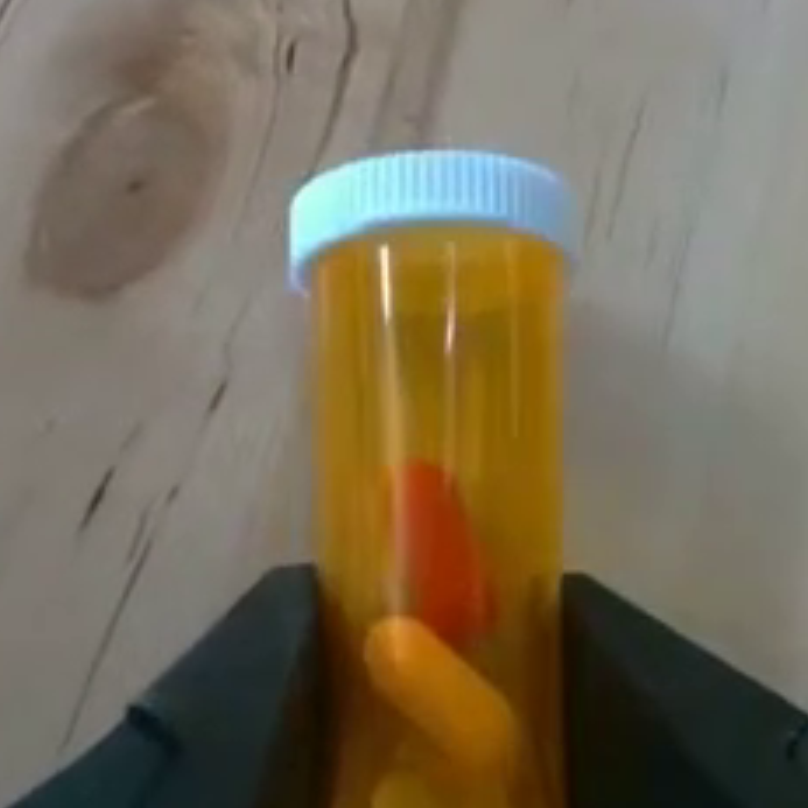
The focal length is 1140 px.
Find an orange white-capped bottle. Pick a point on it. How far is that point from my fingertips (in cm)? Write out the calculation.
Where the fingertips would meet: at (451, 631), depth ≈ 11.0 cm
Orange white-capped bottle: at (435, 232), depth ≈ 9.2 cm
Ahead = object depth - fingertip depth = 9.2 - 11.0 = -1.8 cm
Right of the fingertips ≈ -0.3 cm
Down from the fingertips ≈ -3.5 cm
Total distance = √(ahead² + right² + down²) = √((-1.8)² + (-0.3)² + (-3.5)²) = 3.9 cm
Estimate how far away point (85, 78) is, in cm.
12.1
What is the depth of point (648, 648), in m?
0.086
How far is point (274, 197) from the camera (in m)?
0.119
